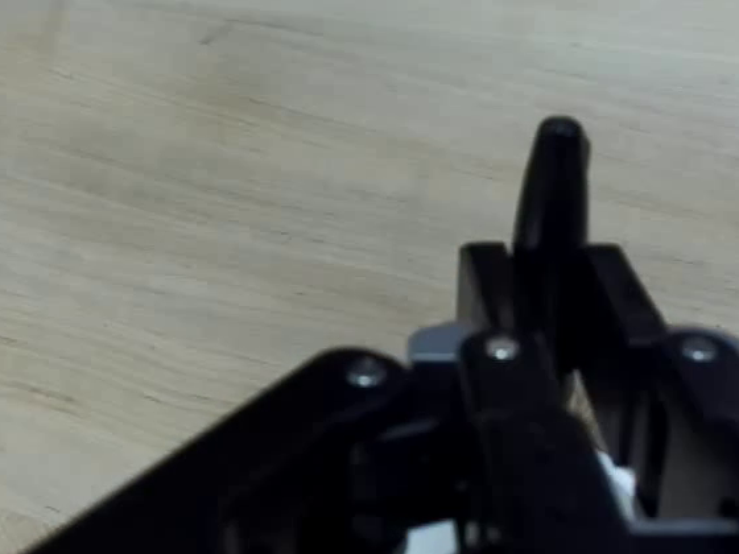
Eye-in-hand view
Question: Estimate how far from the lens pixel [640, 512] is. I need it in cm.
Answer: 13.5cm

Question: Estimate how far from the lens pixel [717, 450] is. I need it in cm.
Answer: 10.4cm

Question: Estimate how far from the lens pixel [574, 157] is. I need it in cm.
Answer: 15.9cm

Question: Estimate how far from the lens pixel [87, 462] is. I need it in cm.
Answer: 38.9cm

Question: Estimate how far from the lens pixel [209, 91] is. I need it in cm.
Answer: 38.0cm

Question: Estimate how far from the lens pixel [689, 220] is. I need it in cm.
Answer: 32.7cm

